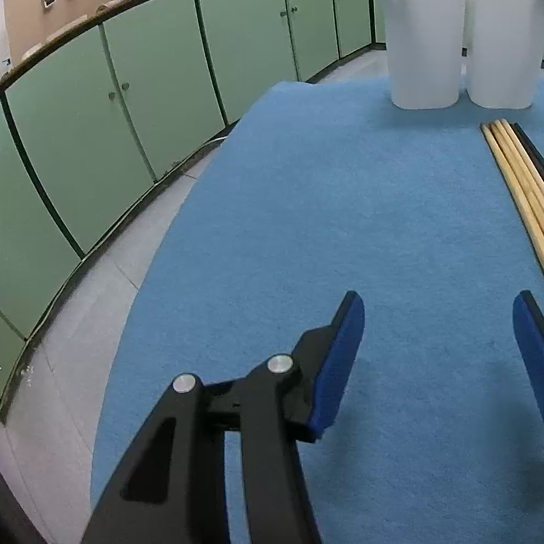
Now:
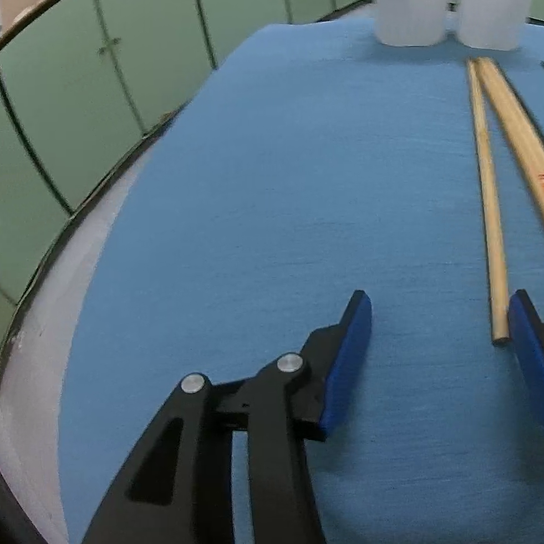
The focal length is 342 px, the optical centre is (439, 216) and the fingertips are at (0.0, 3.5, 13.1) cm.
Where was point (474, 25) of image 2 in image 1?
[487, 84]
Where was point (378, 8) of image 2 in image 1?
[388, 64]
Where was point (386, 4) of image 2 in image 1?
[400, 66]
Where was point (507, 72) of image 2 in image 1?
[527, 136]
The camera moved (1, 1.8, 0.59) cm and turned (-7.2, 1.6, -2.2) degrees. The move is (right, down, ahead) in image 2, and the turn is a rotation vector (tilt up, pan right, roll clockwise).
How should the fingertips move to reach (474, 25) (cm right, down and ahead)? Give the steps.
Match in image 1: (487, 84)
Lens distortion: too large to triangulate
Depth by eye ≈ 27.5 cm
Right of the camera ≈ 3.2 cm
Down from the camera ≈ -17.4 cm
Offset = (right, down, depth) - fingertips = (3.2, -17.4, 27.5) - (0.0, 3.5, 13.1) = (3.2, -20.9, 14.4) cm
Between the fingers? no
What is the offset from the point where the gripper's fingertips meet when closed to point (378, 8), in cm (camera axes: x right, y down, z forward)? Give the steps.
Match in image 1: (388, 64)
Lens distortion: too large to triangulate
Depth by eye ≈ 25.8 cm
Right of the camera ≈ -5.4 cm
Down from the camera ≈ -18.3 cm
Offset = (right, down, depth) - fingertips = (-5.4, -18.3, 25.8) - (0.0, 3.5, 13.1) = (-5.4, -21.8, 12.7) cm
Between the fingers? no
